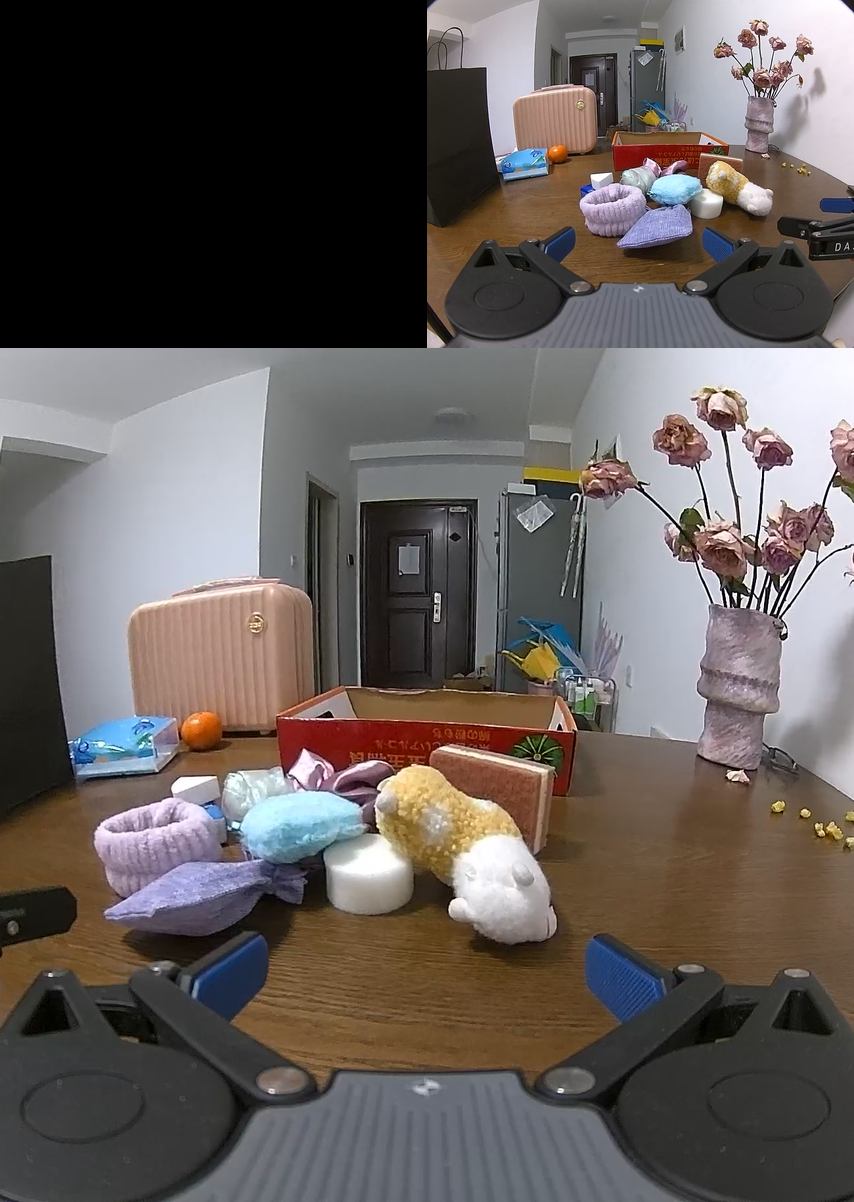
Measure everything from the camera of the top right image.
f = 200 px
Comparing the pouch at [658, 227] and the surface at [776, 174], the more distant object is the surface at [776, 174].
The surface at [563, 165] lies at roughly 592 millimeters from the camera.
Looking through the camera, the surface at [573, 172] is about 533 millimeters away.
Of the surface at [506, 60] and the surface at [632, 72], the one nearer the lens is the surface at [506, 60].
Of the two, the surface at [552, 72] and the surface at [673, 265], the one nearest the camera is the surface at [673, 265].
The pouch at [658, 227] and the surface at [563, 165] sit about 454 millimeters from each other.
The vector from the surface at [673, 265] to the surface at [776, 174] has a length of 502 millimeters.
